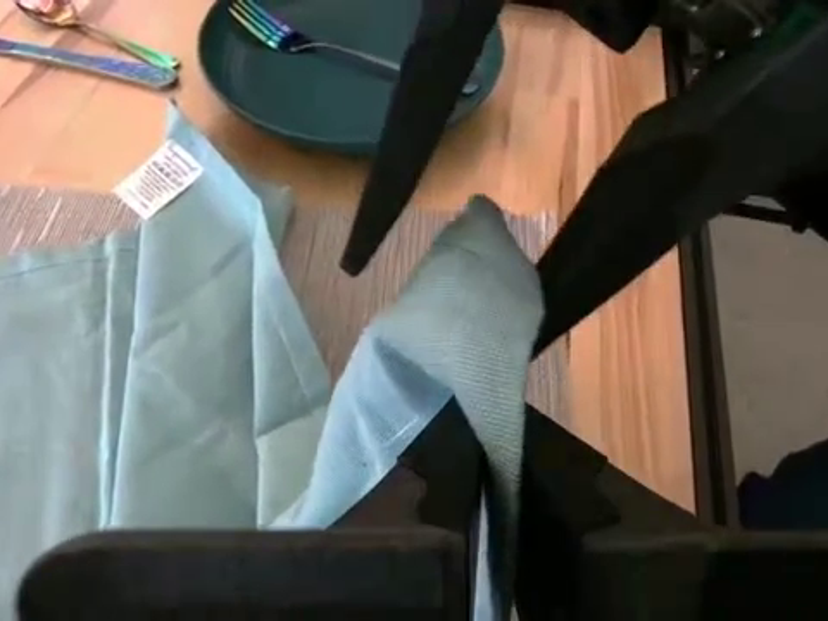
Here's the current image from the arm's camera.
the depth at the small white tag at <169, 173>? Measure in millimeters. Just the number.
336

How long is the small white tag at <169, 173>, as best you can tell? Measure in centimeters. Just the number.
4.8

